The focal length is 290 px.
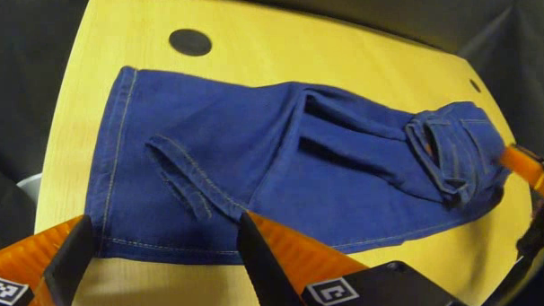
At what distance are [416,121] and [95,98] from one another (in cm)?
39.2

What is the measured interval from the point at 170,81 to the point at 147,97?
0.033 meters

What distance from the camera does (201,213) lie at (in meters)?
0.222

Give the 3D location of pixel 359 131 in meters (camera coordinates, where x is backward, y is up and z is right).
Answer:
(-0.308, 0.023, 0.098)

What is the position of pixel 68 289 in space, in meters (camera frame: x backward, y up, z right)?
(-0.087, -0.072, -0.076)

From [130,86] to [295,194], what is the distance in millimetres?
199

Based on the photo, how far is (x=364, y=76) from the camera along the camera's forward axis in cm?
42.6

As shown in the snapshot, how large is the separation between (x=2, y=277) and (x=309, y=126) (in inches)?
10.13

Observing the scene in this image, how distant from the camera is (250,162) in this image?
0.795 feet

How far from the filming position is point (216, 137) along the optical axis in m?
0.236

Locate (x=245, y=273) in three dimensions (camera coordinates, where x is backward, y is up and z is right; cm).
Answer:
(-21.6, -11.1, -1.3)

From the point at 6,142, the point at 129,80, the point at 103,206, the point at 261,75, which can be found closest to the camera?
the point at 103,206

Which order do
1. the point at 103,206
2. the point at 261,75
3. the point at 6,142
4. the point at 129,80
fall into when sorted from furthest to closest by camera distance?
the point at 6,142 → the point at 261,75 → the point at 129,80 → the point at 103,206

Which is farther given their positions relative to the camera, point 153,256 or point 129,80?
point 129,80

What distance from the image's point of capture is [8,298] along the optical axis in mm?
47

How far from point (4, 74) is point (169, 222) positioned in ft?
1.526

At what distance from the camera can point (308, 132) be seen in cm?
26.8

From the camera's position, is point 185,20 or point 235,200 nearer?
point 235,200

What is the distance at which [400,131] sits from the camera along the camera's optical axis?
0.352 metres

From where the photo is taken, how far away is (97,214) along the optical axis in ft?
0.603

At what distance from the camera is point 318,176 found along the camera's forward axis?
285 mm

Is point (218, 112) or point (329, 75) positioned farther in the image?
point (329, 75)

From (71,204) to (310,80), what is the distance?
0.321 meters
